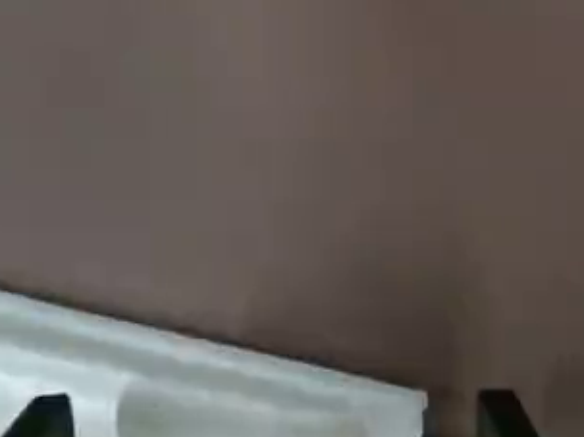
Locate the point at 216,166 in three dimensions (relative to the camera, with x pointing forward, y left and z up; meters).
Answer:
(0.189, 0.019, 0.013)

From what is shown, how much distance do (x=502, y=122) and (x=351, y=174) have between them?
3.8cm

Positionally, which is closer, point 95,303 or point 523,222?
point 523,222

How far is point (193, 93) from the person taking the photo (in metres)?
0.19

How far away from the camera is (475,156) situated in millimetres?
175

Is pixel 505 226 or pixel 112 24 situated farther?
pixel 112 24

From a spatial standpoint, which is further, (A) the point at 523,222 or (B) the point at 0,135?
(B) the point at 0,135

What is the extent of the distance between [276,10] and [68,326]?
0.09 m

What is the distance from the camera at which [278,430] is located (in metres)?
0.17

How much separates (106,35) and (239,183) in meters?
0.06

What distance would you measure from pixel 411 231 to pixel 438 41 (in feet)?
0.16

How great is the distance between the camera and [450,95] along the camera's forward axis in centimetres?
17.7

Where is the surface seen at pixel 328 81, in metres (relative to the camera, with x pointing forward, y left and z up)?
(0.185, -0.009, 0.034)

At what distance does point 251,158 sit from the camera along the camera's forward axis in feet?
0.61

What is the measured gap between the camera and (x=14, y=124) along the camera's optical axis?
0.20m

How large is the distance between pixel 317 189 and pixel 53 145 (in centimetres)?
7.3

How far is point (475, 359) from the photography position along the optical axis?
170mm

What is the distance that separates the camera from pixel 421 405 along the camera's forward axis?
164 millimetres

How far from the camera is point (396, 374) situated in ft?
0.57

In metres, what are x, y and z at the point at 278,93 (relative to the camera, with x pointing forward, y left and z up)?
(0.187, 0.003, 0.032)

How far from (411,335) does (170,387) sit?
0.06m
